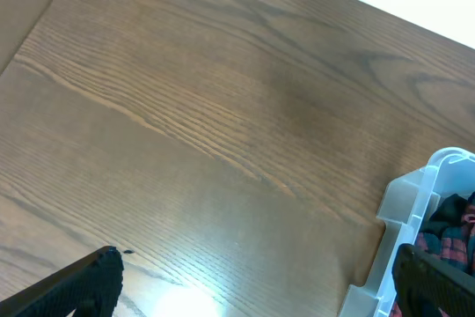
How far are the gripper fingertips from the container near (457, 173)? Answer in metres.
Approximately 0.34 m.

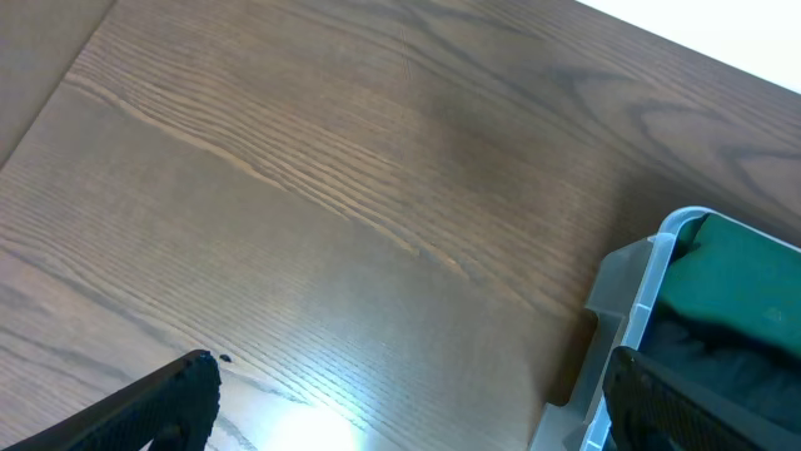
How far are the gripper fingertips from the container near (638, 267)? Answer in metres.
Approximately 0.29 m.

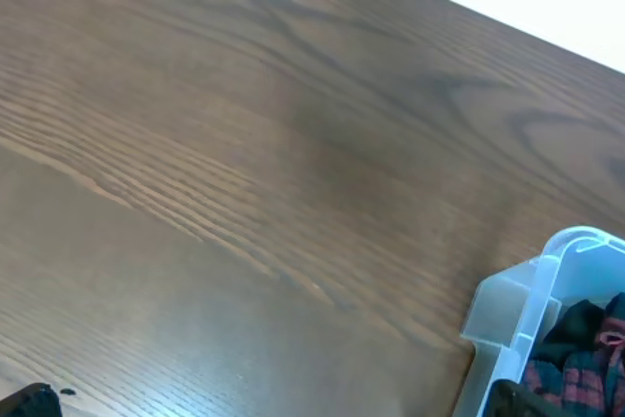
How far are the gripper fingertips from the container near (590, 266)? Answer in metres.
Approximately 0.34 m.

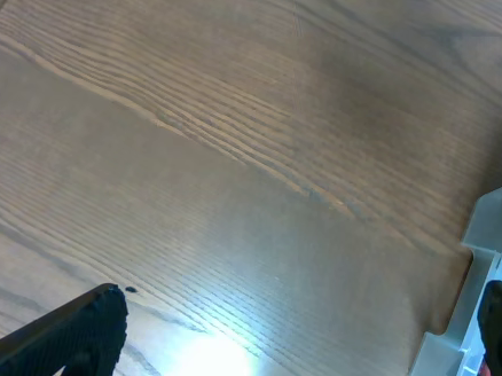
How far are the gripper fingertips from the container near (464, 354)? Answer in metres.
Approximately 0.25 m.

